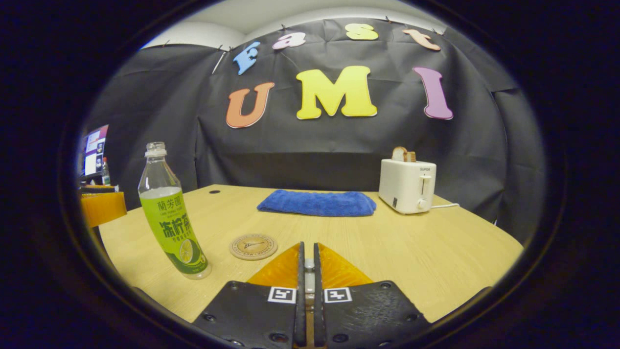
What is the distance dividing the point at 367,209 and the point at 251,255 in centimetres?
34.5

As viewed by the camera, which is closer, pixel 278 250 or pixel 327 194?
pixel 278 250

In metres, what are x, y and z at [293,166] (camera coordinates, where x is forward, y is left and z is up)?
(0.786, 0.078, 0.046)

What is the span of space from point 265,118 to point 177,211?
77.2cm

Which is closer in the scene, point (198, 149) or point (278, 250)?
point (278, 250)

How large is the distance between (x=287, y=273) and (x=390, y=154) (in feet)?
2.216

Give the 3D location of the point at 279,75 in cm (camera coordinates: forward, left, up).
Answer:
(76.5, 17.2, 66.6)

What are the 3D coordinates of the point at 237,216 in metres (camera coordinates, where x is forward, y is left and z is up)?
(0.408, 0.205, -0.129)

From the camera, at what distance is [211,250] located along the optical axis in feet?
0.733

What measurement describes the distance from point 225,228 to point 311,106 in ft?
2.253

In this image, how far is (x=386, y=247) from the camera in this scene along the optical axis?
0.249 m

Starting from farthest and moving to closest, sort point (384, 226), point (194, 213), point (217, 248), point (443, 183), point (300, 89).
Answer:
point (300, 89), point (443, 183), point (194, 213), point (384, 226), point (217, 248)

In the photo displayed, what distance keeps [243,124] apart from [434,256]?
3.376ft

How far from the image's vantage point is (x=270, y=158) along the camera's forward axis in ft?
2.666

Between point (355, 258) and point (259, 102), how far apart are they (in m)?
0.932

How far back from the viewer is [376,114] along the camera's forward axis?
623 millimetres

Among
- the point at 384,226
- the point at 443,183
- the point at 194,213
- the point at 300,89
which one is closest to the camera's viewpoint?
the point at 384,226

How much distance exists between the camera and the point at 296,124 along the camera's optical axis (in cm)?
75.2

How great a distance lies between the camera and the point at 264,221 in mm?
387

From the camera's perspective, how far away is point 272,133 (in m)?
0.794

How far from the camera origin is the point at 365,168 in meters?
0.685

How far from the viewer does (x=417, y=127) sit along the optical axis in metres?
0.560
